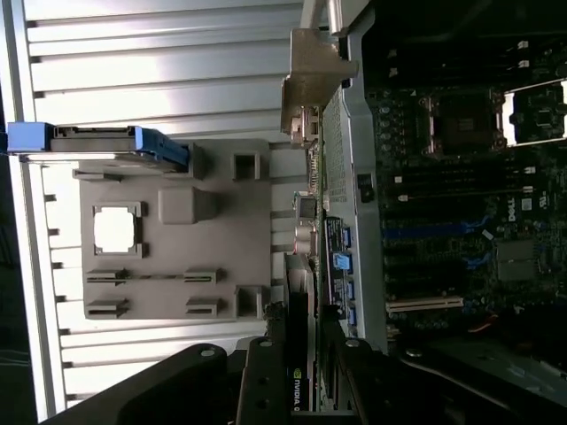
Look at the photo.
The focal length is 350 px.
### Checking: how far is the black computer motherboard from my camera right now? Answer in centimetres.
38.8 centimeters

